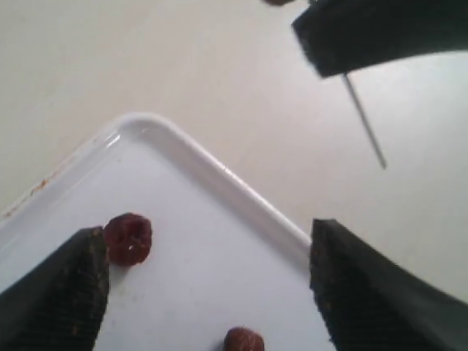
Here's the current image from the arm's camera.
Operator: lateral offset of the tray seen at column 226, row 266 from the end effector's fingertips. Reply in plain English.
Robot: My estimate is 0.013 metres right.
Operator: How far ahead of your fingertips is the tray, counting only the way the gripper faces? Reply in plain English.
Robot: About 0.107 metres along the axis.
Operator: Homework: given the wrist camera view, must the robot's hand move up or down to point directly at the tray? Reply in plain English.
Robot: The gripper should go down.
